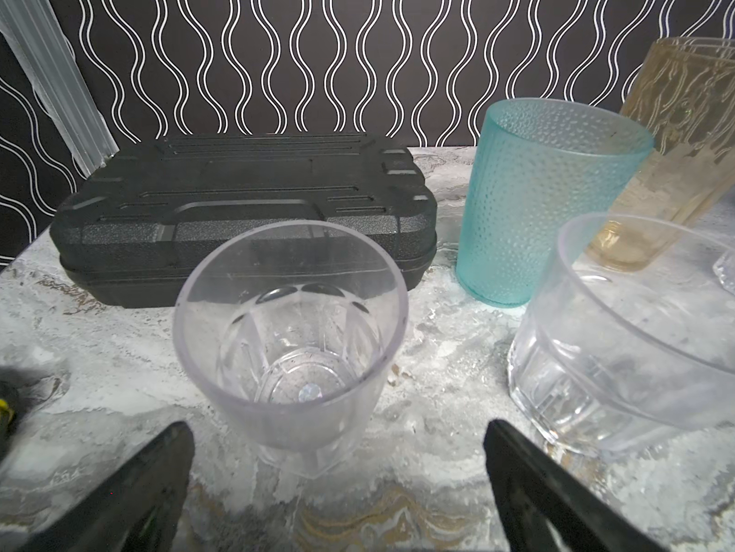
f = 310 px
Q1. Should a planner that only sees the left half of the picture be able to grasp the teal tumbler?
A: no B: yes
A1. A

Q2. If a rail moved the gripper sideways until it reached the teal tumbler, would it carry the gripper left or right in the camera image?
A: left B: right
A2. B

